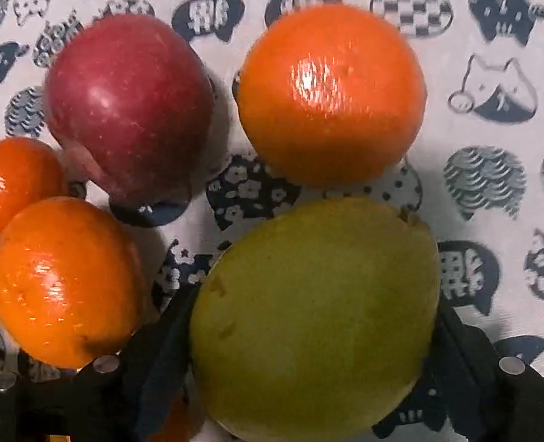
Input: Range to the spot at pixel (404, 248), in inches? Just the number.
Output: 3.3
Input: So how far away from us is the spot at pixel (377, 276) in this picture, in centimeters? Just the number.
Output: 7.9
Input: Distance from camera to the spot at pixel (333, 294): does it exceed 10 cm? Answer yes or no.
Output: no
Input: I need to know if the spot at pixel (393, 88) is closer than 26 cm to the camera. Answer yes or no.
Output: yes
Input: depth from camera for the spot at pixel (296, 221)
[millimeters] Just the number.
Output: 92
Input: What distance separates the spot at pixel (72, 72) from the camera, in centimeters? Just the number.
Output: 10.6
